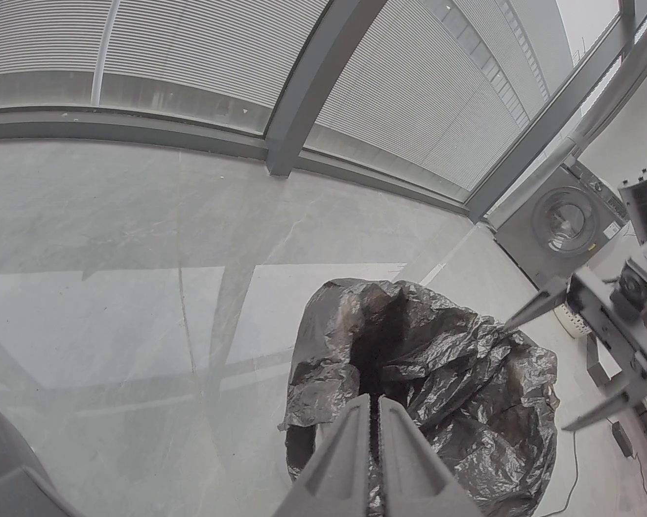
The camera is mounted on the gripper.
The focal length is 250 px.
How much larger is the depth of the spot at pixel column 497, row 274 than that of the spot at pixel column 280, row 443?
0.834m
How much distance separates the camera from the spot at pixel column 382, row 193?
1.107m
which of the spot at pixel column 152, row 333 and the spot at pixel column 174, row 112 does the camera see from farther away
The spot at pixel column 174, row 112
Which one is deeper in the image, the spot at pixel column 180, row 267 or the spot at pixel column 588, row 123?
The spot at pixel column 588, row 123
